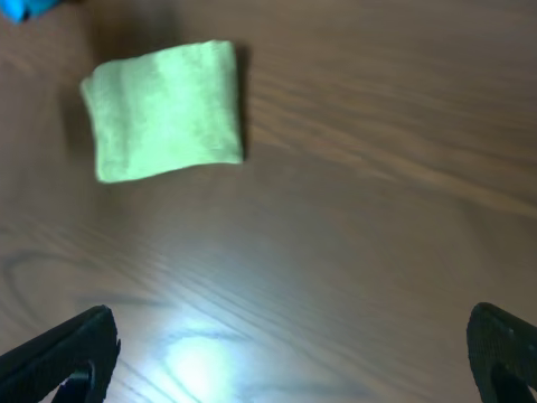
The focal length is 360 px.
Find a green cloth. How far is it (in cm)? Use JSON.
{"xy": [159, 95], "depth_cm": 35.5}
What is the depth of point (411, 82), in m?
0.35
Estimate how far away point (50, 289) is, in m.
0.38
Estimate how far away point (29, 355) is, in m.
0.07
